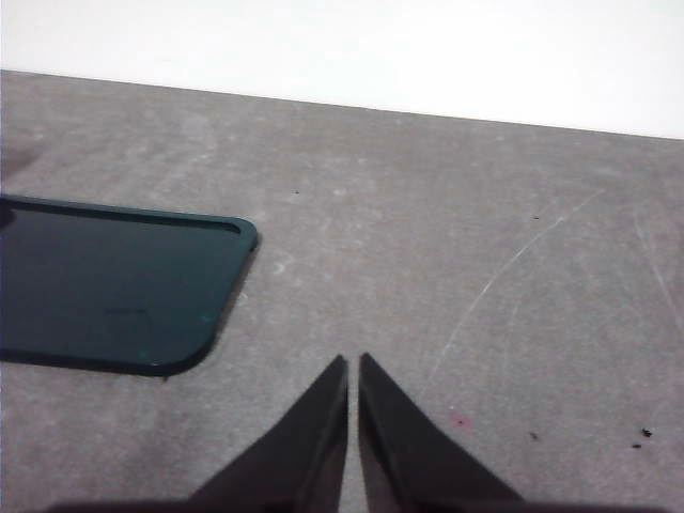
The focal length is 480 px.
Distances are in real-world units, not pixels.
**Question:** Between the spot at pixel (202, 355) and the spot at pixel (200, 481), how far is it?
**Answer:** distance from the spot at pixel (200, 481) to the spot at pixel (202, 355) is roughly 7.4 centimetres

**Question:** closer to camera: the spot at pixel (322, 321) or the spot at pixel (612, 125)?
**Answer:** Comparing how far the spot at pixel (322, 321) and the spot at pixel (612, 125) are from the camera, the nearer is the spot at pixel (322, 321).

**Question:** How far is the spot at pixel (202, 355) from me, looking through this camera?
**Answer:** Measured from the camera, the spot at pixel (202, 355) is 27.1 centimetres away.

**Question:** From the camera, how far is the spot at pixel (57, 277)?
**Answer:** The estimated depth of the spot at pixel (57, 277) from the camera is 31.6 centimetres.

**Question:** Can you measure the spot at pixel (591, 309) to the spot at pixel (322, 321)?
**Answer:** The distance from the spot at pixel (591, 309) to the spot at pixel (322, 321) is 19.0 centimetres.

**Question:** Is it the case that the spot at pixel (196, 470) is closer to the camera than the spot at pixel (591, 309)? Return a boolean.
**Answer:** True

